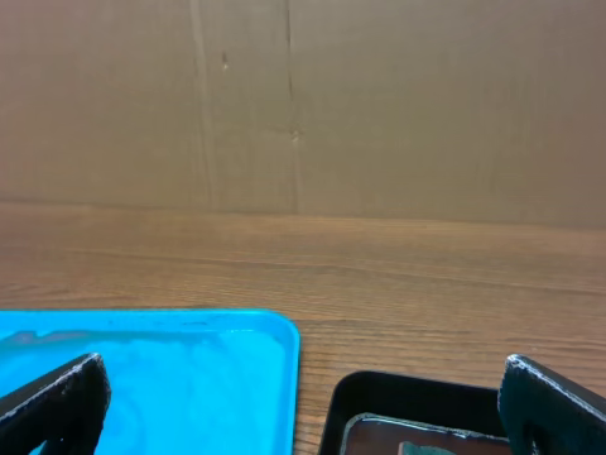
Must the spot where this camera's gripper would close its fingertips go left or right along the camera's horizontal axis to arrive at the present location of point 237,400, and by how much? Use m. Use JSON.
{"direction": "left", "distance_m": 0.049}

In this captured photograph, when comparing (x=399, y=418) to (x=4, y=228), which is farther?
(x=4, y=228)

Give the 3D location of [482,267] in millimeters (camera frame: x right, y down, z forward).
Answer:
(205, 45, 465)

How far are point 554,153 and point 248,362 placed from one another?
473 millimetres

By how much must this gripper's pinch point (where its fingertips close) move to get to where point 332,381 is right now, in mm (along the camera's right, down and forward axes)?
(24, 87, 230)

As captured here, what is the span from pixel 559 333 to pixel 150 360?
0.361 metres

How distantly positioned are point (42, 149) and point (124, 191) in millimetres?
173

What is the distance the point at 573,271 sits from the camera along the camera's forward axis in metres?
0.451

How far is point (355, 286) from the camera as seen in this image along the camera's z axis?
0.442 metres

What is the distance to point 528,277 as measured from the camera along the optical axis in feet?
1.456

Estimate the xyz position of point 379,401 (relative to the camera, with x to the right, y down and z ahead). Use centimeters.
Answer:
(5.3, 12.1, 28.4)

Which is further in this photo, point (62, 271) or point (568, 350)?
point (62, 271)

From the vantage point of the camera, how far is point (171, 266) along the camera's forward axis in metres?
0.496

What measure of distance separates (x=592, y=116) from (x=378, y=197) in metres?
0.289

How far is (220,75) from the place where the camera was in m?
0.603

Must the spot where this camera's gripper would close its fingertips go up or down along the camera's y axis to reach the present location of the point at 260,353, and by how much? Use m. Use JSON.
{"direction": "down", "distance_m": 0.073}

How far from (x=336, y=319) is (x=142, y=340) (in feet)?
0.594

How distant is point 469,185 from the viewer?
581 millimetres

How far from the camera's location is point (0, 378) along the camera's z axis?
33.9cm

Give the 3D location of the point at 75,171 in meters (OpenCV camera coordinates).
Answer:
(-0.418, -0.103, 0.746)

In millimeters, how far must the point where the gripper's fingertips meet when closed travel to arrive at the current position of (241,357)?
270

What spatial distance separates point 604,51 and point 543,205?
0.199m

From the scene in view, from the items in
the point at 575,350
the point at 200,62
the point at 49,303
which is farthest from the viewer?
the point at 200,62

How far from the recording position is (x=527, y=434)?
0.276 feet

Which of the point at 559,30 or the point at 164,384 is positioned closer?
the point at 164,384

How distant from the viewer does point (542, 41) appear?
48.7cm

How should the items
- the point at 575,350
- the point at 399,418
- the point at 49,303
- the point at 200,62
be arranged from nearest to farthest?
the point at 399,418
the point at 575,350
the point at 49,303
the point at 200,62
